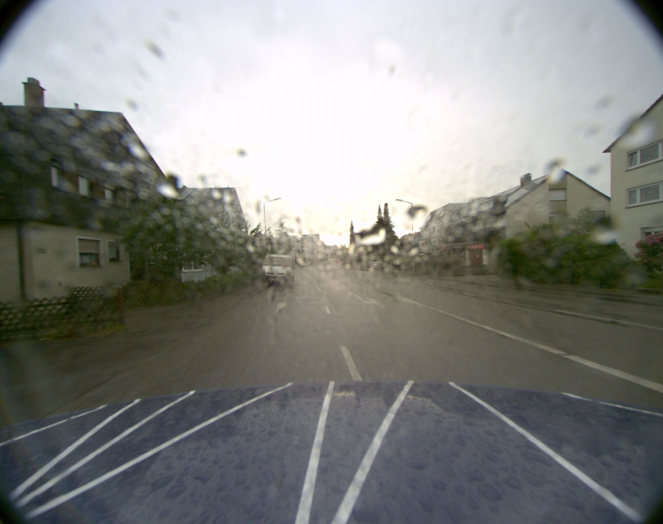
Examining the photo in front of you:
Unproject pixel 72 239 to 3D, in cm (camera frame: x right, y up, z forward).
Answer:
(-1040, 101, 930)

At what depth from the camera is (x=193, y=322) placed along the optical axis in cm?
665

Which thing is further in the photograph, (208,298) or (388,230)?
(388,230)

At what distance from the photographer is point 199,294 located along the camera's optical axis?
9735 mm

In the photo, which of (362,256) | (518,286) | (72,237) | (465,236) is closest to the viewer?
(72,237)

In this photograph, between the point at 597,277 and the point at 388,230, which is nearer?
the point at 597,277

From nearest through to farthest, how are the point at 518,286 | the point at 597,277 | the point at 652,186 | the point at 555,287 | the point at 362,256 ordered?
the point at 597,277
the point at 555,287
the point at 518,286
the point at 652,186
the point at 362,256

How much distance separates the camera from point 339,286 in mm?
16093

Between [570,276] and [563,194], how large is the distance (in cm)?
2169

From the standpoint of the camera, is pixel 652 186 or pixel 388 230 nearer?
pixel 652 186

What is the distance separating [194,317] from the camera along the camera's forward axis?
7.34 meters

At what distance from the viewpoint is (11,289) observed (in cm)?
787

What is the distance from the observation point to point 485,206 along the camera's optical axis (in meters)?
34.8

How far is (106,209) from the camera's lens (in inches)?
420

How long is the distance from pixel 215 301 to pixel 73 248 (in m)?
5.80

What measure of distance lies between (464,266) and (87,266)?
30050mm

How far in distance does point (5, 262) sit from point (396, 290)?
51.2 feet

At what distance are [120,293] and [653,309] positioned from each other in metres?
18.1

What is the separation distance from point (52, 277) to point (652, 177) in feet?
108

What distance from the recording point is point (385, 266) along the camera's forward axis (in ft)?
125

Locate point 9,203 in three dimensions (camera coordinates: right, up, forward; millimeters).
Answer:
(-10438, 1991, 7525)

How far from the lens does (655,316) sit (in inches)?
244

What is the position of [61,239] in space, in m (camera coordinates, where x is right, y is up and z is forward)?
(-10.39, 0.94, 8.92)
